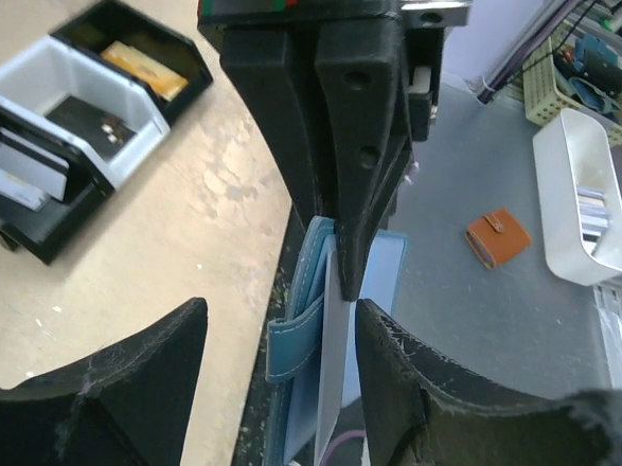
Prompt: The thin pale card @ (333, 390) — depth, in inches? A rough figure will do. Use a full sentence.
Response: Measured from the camera, the thin pale card @ (333, 390) is 7 in away.

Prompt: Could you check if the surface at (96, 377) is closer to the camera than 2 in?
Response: No.

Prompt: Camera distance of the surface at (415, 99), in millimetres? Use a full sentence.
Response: The surface at (415, 99) sits 157 mm from the camera.

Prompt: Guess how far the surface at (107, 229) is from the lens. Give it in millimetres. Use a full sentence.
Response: In this image, the depth of the surface at (107, 229) is roughly 513 mm.

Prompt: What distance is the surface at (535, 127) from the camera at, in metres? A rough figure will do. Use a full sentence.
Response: The surface at (535, 127) is at a depth of 0.88 m.

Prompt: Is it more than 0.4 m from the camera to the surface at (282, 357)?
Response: No.

